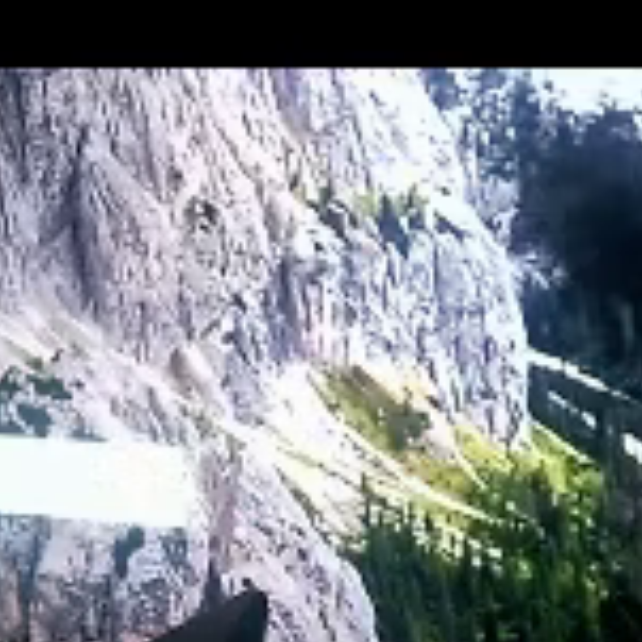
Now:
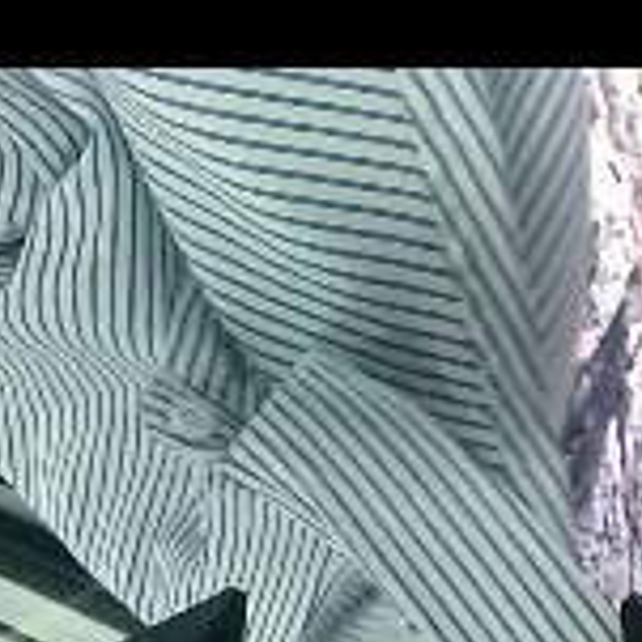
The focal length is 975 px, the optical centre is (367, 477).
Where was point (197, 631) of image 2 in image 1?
on the gripper
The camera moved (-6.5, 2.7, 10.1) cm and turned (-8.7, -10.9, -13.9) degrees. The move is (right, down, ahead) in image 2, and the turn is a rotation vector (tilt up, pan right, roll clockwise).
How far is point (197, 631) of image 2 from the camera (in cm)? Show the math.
Same point in image 1: it moves with the camera, so can't triangulate
Estimated depth ≈ 14.5 cm
